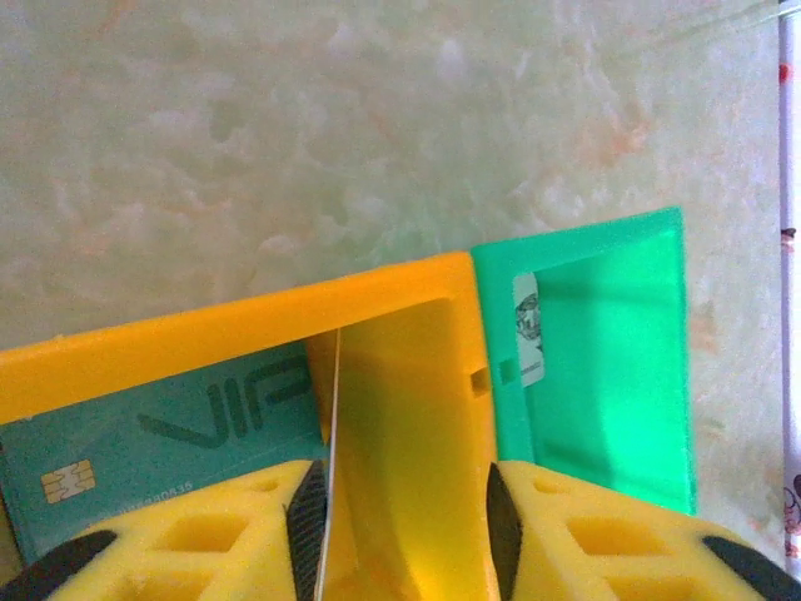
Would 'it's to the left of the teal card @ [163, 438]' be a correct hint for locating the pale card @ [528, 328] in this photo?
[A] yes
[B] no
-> B
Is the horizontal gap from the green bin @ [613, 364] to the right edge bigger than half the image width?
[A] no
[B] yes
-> A
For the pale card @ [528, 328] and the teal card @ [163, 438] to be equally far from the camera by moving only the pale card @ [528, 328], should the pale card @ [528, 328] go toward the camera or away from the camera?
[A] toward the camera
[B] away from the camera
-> A
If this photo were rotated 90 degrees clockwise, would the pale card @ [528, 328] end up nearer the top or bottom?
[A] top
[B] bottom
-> B
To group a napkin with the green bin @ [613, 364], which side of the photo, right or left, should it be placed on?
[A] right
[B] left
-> A
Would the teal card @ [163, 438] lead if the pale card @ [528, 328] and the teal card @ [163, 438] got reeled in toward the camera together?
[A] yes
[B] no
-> A
